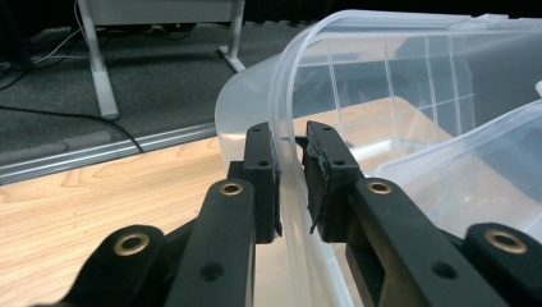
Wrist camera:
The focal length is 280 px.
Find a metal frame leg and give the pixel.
(96, 63)

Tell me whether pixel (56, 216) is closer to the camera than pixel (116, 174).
Yes.

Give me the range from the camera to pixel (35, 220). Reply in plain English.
The distance between the lens and pixel (35, 220) is 0.25 metres.

